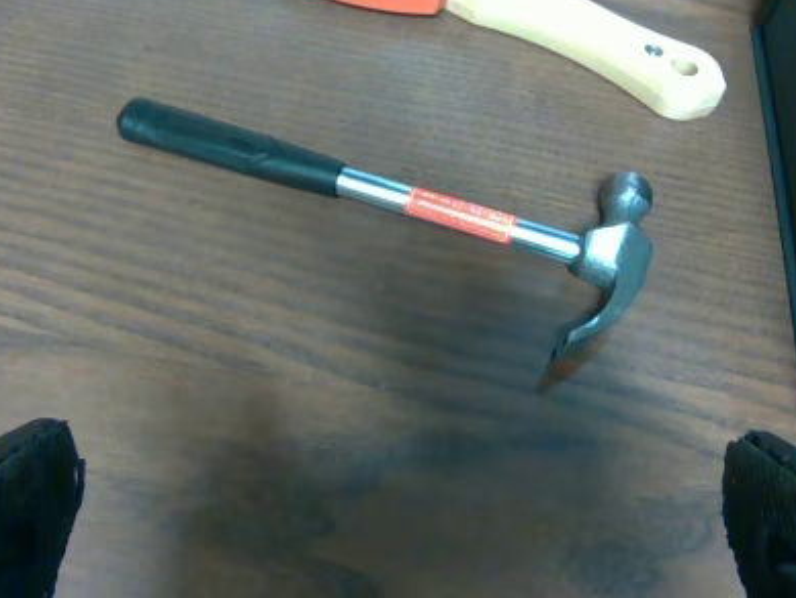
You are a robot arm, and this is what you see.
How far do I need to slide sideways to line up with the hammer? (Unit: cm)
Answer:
6.2 centimetres to the right.
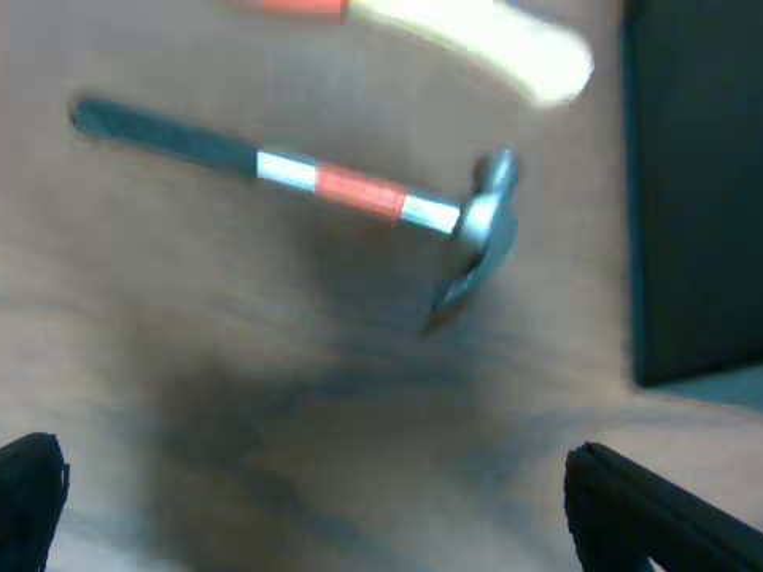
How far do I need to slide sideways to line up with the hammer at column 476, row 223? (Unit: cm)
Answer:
5.9 centimetres to the right.
